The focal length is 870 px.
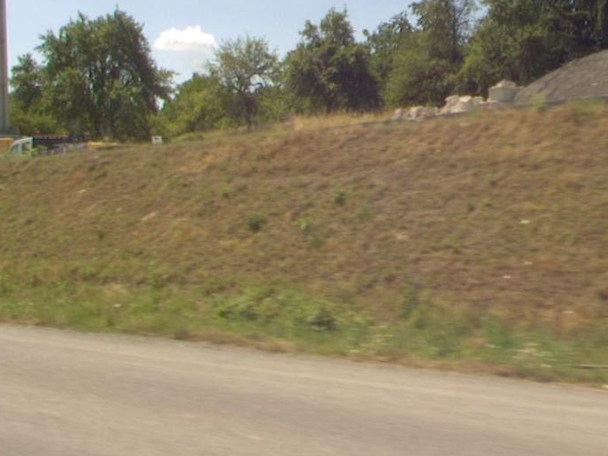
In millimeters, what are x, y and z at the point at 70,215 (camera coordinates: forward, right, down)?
(19470, -4983, -257)

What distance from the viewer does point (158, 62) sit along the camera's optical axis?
75.5 metres

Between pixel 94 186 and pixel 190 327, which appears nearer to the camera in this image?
pixel 190 327

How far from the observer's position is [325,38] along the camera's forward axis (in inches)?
2667

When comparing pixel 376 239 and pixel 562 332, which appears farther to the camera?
pixel 376 239

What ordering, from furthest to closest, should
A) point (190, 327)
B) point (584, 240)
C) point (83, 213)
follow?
point (83, 213) → point (584, 240) → point (190, 327)

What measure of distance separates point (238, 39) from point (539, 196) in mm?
52590

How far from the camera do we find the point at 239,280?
1461cm

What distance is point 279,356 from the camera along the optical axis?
9142 mm

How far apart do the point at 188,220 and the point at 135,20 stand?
186ft

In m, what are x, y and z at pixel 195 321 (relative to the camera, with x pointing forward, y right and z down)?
(11.72, -1.39, 1.17)

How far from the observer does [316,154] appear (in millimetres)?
17968

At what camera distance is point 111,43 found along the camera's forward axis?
69161 mm

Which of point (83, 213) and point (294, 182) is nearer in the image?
point (294, 182)

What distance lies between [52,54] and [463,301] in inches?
2518

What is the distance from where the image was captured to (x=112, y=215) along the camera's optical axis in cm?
1881

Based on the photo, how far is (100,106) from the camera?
66826 mm

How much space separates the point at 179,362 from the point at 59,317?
188 inches

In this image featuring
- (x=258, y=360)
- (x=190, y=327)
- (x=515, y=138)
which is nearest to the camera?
(x=258, y=360)

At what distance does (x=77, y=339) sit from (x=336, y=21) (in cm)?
5939

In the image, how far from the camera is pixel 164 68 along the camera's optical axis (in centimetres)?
7171

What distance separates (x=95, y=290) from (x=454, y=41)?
54.9 m

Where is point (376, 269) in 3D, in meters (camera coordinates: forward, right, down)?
(13.51, 1.14, 0.61)
